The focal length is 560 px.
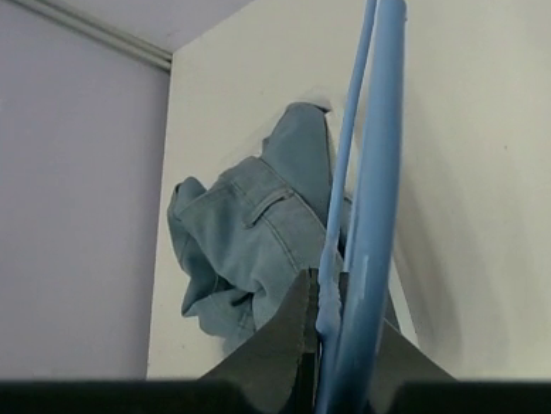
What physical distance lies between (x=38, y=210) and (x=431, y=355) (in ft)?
2.118

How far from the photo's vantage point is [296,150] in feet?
1.890

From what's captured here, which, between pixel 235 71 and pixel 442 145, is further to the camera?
pixel 235 71

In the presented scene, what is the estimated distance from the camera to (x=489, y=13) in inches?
23.86

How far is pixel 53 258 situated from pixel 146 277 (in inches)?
6.59

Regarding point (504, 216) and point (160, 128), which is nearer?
point (504, 216)

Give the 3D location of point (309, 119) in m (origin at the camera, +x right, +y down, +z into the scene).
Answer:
(0.037, -0.092, 0.589)

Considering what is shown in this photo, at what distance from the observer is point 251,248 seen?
528mm

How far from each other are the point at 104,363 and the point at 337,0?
674mm

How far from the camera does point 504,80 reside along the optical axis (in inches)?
22.61

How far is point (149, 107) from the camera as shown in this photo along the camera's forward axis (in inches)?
43.18

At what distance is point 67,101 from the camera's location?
97.9 cm

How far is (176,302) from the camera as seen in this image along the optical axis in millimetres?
922

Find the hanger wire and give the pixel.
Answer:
(367, 223)

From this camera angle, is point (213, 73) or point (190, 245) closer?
point (190, 245)

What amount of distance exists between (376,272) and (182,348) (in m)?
0.843

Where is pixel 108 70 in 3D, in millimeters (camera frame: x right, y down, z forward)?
(-301, -249, 1049)

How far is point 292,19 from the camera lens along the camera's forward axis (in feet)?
2.843
